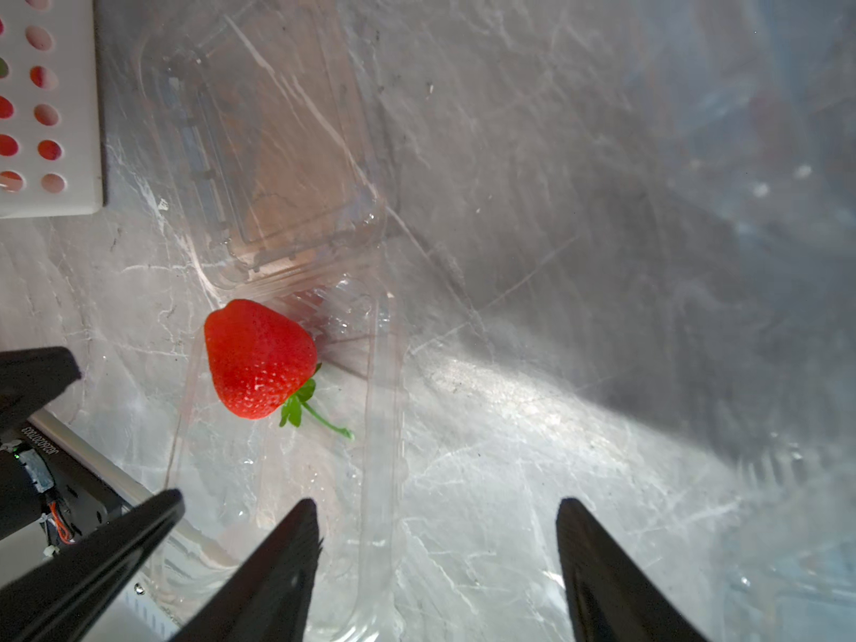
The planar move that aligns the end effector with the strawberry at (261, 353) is 69 mm left and 14 mm up.
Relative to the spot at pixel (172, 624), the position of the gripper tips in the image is higher.
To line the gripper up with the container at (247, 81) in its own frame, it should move 81 mm left and 102 mm up.
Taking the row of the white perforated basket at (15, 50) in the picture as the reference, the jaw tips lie below it.
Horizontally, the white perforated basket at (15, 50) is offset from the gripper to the left.
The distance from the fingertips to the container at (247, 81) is 170 mm.
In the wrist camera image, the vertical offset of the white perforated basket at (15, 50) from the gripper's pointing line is 115 mm up.
